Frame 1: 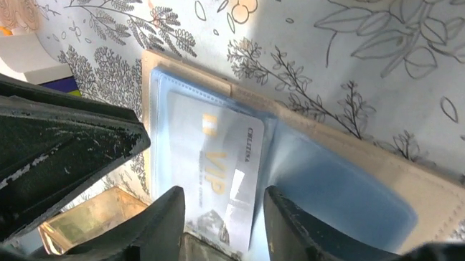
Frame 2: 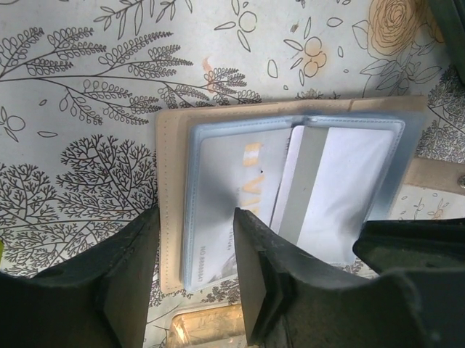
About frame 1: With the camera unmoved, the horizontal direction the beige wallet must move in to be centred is left.
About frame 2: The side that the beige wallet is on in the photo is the right.
